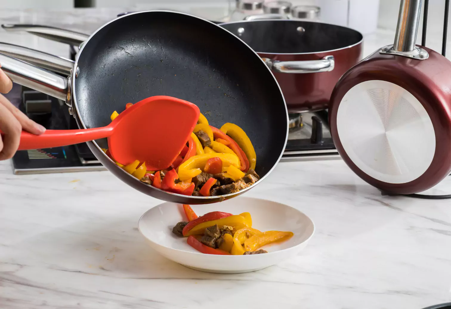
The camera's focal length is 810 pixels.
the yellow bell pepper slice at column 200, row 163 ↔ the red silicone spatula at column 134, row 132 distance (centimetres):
12
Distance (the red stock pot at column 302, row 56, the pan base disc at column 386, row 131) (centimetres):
19
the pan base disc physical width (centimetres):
15
